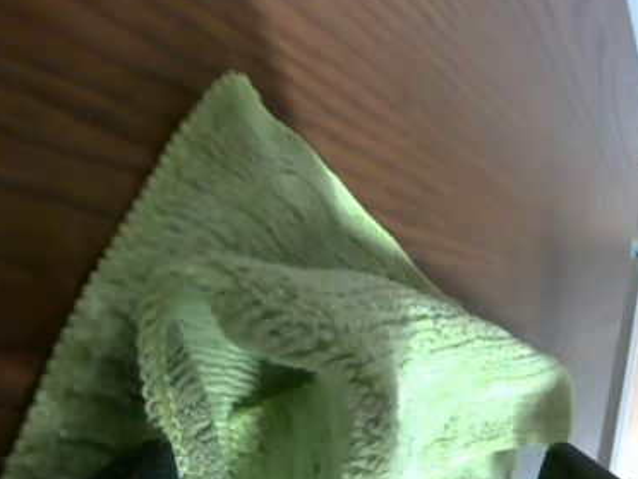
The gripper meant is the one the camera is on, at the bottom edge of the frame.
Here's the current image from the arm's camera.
Input: Based on the wrist camera image, which vertical direction must the end effector shift to point directly at the cloth located at 266,345?
Output: up
Input: Depth to the cloth located at 266,345, please. (Unit: inches) Round it.
Output: 4 inches
Input: The cloth located at 266,345, relative to the gripper: left side or right side?
Output: left
